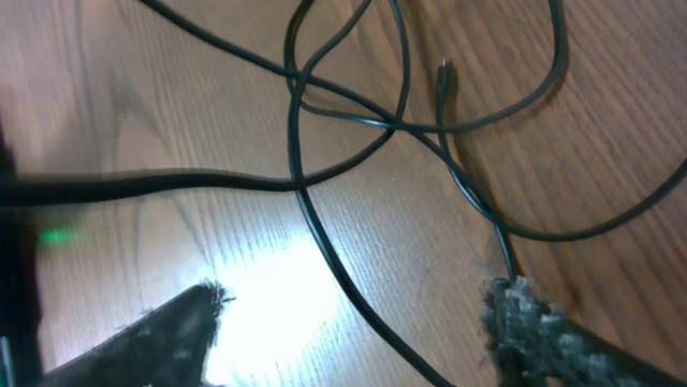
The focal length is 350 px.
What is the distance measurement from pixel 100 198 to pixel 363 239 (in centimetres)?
25.4

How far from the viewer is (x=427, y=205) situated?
22.4 cm

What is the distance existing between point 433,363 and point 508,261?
0.076 metres

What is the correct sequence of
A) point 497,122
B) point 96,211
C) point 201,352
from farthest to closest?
point 96,211, point 497,122, point 201,352

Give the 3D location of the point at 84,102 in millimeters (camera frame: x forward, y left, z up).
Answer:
(347, 258, 90)

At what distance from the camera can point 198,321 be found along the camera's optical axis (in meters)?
0.087

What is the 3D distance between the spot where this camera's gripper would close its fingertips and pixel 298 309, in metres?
0.157

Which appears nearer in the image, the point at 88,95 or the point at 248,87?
the point at 248,87

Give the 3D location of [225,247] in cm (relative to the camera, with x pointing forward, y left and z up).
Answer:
(26.8, 8.8, -4.3)

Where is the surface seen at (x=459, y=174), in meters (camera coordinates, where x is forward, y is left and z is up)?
(0.220, -0.076, 0.011)

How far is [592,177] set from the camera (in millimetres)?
197

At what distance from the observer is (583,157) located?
0.656 feet

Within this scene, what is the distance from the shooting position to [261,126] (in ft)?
0.899

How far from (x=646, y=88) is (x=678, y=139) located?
0.032 metres

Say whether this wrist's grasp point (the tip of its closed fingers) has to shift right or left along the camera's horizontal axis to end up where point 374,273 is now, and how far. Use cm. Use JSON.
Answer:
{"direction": "right", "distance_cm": 2.2}

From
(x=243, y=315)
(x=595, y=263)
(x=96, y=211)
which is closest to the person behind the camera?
(x=595, y=263)

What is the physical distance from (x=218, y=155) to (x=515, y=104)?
22.0 cm

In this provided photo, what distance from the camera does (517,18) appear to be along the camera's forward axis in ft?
0.732

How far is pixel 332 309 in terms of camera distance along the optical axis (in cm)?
23.4

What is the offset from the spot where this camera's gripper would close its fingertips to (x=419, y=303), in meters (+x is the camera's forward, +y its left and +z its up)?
(0.122, -0.050, -0.035)

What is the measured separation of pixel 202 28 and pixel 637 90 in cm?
32.6

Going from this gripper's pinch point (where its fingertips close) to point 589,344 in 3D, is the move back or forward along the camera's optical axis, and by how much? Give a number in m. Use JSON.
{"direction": "back", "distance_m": 0.034}

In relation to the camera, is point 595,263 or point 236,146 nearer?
point 595,263

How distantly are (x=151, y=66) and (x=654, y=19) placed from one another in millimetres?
378

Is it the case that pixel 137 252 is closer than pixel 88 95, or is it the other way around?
pixel 137 252

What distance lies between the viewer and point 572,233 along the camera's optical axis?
19.6 cm

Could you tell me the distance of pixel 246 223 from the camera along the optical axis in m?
0.266
